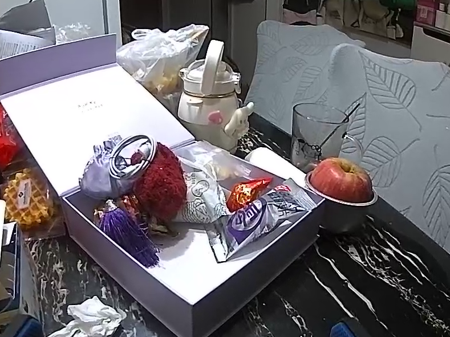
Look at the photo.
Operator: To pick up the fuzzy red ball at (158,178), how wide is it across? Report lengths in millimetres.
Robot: approx. 53 millimetres
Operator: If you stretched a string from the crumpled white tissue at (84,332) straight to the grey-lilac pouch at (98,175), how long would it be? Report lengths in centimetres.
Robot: approx. 18.1 centimetres
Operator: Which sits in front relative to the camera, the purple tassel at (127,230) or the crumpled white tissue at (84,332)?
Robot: the crumpled white tissue
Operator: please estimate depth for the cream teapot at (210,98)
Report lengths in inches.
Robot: approx. 19.7 inches
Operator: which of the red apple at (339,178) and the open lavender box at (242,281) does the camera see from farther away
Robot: the red apple
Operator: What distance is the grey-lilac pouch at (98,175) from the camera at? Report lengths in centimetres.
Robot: approx. 39.2 centimetres
